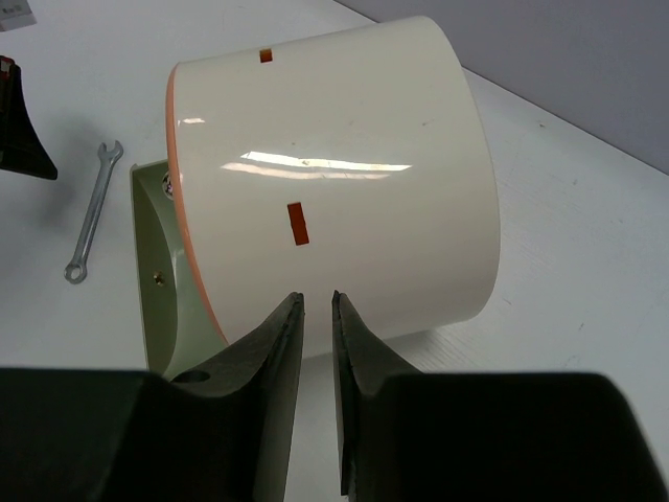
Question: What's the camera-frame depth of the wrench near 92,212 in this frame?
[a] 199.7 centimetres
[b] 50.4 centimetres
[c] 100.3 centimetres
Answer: b

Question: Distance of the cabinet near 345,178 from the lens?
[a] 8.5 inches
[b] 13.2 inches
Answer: a

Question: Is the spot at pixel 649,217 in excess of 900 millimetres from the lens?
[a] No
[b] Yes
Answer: a

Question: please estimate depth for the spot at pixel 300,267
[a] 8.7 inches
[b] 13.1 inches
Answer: a

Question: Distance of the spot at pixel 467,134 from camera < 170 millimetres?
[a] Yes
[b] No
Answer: b

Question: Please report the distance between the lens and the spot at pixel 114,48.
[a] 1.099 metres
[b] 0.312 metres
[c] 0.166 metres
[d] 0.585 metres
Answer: d

